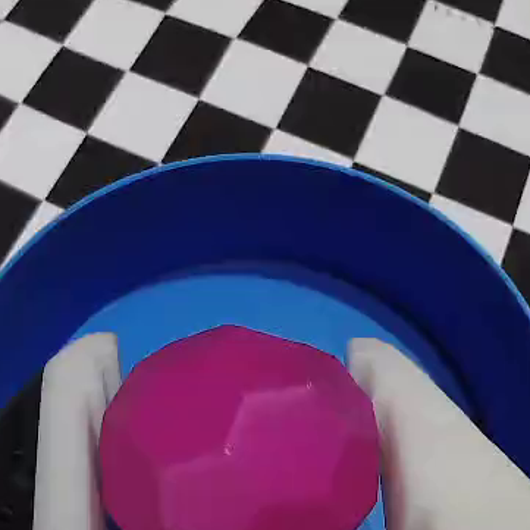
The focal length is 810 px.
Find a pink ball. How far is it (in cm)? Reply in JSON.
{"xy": [238, 433], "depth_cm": 8.2}
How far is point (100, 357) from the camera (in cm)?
11.7
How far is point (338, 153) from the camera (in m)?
0.186
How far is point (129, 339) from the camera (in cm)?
16.3
